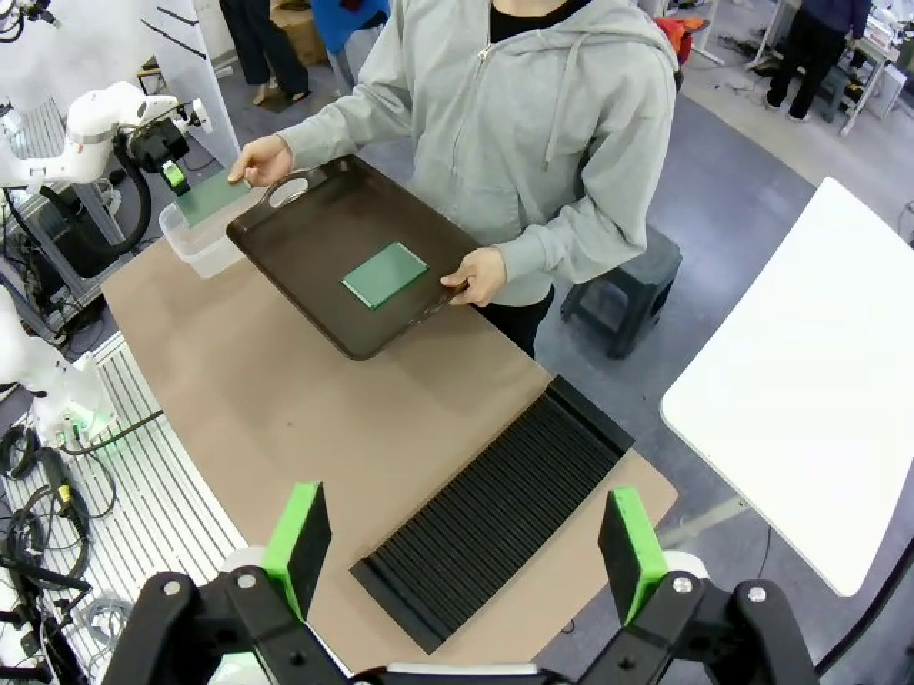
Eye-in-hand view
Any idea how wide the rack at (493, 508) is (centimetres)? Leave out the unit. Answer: 18
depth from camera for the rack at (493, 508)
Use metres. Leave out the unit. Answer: 0.80
